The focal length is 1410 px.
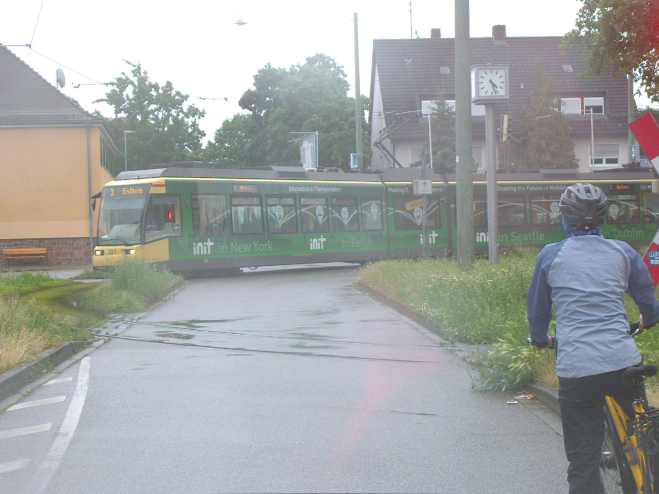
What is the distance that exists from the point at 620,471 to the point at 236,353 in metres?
9.92

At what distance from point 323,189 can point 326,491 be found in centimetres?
3880

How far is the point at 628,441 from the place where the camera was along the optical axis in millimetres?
6089

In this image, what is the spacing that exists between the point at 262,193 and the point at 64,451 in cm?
3511

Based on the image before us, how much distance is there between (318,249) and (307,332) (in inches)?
1057

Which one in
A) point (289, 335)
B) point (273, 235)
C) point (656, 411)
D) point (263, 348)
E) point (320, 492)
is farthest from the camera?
point (273, 235)

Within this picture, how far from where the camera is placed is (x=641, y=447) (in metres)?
5.84

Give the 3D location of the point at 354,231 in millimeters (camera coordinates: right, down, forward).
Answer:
(827, -508, 47903)

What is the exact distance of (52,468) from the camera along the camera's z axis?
28.7 ft

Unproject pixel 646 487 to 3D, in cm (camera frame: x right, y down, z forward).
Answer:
(128, 96, 569)

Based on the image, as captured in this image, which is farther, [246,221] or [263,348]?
[246,221]

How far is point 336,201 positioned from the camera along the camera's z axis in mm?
47266

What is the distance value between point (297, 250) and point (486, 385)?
33269mm

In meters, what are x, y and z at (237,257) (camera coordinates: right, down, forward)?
(-2.80, 0.31, 42.98)

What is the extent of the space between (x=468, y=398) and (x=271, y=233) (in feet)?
107

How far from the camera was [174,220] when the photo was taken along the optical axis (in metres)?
41.9

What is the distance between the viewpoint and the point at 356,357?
15.6 m

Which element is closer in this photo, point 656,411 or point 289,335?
point 656,411

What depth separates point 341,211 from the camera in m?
47.4

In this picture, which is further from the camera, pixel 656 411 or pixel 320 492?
pixel 320 492

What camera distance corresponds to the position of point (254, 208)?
143ft

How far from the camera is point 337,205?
47.2 m

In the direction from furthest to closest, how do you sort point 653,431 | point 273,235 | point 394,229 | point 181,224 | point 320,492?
1. point 394,229
2. point 273,235
3. point 181,224
4. point 320,492
5. point 653,431
